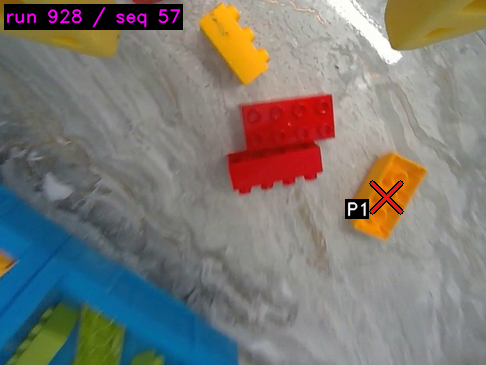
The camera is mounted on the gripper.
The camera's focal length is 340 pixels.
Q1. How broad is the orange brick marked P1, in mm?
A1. 37

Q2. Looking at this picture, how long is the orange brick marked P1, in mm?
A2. 64

